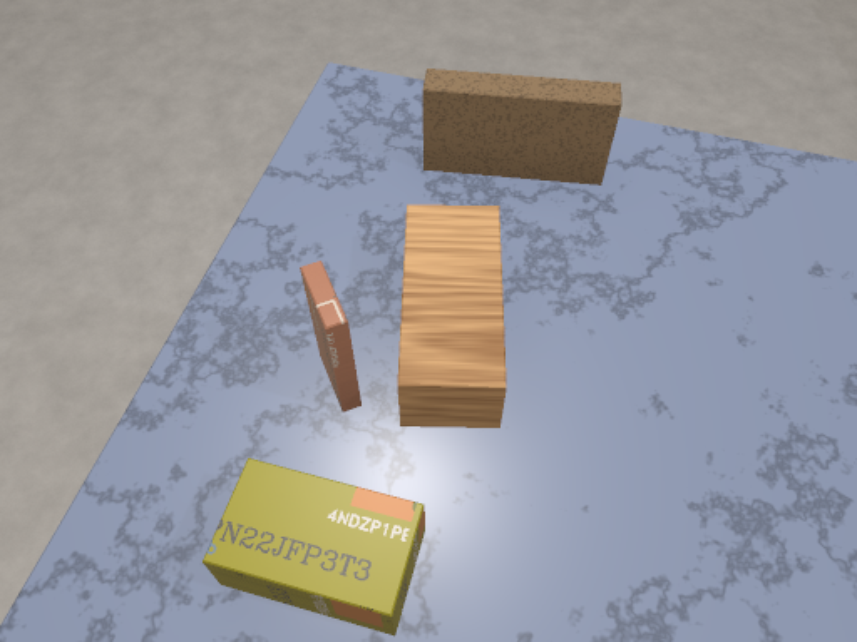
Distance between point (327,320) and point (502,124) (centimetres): 20.7 centimetres
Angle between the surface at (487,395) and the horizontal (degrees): 89°
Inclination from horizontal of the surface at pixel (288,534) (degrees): 0°
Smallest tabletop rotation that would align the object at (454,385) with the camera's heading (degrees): 2°
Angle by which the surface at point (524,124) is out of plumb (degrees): 0°
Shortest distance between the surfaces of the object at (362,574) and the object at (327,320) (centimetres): 5.3 centimetres
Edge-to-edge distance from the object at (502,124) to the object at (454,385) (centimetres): 7.0 centimetres
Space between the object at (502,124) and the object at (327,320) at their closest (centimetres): 15.7 centimetres
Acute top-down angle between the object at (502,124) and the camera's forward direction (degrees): 82°
